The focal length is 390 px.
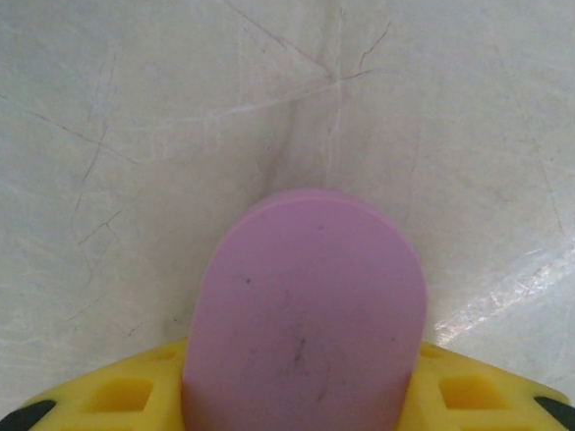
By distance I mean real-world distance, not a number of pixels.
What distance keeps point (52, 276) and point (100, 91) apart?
0.045m

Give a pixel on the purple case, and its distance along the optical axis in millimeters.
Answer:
[305, 318], 65 millimeters

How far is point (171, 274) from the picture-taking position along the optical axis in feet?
0.299

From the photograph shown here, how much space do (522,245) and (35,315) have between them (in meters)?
0.117

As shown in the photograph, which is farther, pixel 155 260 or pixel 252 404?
pixel 155 260

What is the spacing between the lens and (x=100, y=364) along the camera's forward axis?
96mm

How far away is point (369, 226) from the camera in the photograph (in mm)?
63

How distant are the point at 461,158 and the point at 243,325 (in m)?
0.059

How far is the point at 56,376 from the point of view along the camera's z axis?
0.319 ft

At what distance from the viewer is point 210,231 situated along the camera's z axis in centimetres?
8.9

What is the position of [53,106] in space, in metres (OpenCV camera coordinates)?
(-0.052, -0.024, 0.084)

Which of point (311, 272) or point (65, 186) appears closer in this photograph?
point (311, 272)

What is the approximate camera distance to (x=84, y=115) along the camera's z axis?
8.5 cm

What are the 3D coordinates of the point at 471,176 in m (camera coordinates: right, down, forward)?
(0.041, -0.009, 0.085)

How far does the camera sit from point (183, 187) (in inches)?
3.43

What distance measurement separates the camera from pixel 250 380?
0.066 metres

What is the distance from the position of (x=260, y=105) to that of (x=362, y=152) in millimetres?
24

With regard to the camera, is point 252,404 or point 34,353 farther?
point 34,353
